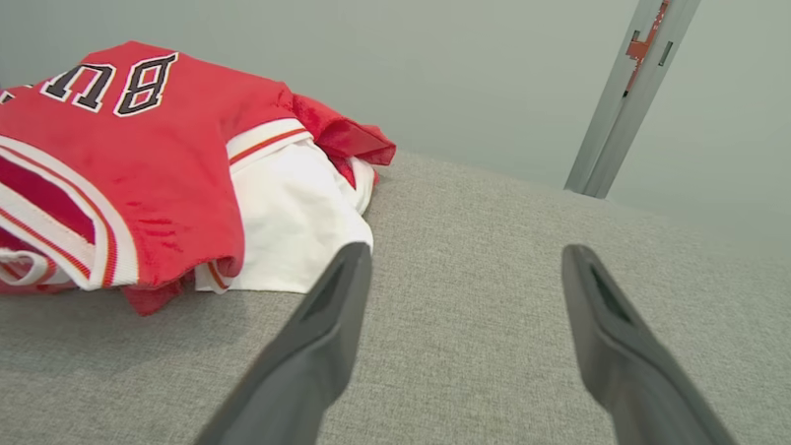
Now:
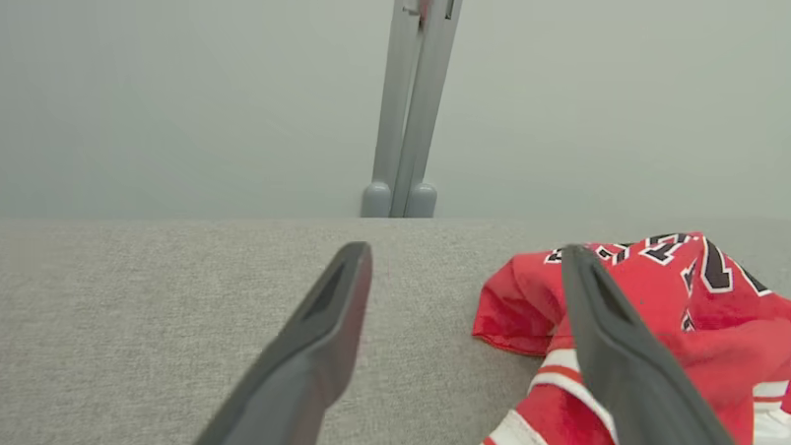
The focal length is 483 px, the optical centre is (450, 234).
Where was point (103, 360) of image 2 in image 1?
[442, 208]
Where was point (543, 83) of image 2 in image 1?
[735, 129]
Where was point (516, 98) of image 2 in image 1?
[707, 139]
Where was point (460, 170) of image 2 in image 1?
[642, 194]
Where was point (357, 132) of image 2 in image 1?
[564, 145]
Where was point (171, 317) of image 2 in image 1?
[473, 201]
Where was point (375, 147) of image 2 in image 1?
[576, 159]
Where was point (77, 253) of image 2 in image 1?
[412, 161]
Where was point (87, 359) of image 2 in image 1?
[433, 206]
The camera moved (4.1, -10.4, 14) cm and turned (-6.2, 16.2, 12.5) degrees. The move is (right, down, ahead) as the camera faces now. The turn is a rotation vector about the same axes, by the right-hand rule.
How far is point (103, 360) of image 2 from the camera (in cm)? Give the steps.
In image 1: (442, 208)
Lens distortion: too large to triangulate
Estimated depth ≈ 21.6 cm
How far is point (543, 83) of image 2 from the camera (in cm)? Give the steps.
In image 1: (735, 129)
Lens distortion: small
Without the rotation = (735, 129) rotated by (6.2, -16.2, -12.5) degrees = (549, 46)
Shift in y = 46 − 83 = -37 px
Pixels from centre = 46 − 234 = -188 px
Depth = (focal length × move down − pixels from centre × move ahead) ÷ shift = (483 × (-10.4) − (-188) × 14) ÷ (-37) = (-5023.2 − (-2632)) ÷ (-37) = -2391.2 ÷ (-37) = 64.6 cm
